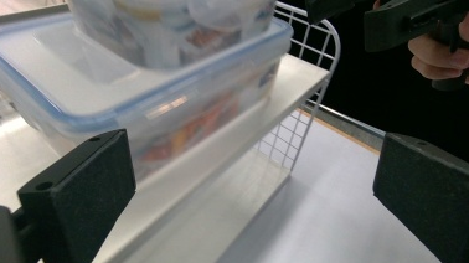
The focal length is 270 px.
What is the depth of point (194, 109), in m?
0.173
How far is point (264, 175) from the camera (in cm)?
44.1
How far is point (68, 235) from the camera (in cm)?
6.3
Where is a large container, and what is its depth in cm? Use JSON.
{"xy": [81, 94], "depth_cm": 14.0}
